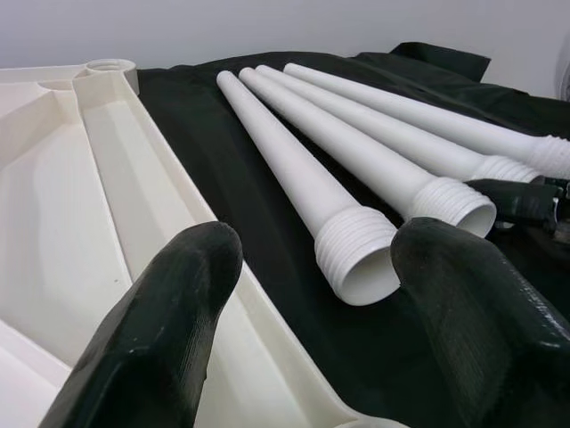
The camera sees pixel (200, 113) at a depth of 42.3 cm.
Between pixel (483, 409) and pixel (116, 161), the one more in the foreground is pixel (483, 409).
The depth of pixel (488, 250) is 7.3 cm.
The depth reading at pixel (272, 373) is 15.4 cm.
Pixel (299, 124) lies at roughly 35.4 cm from the camera.
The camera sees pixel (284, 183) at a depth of 25.0 cm.
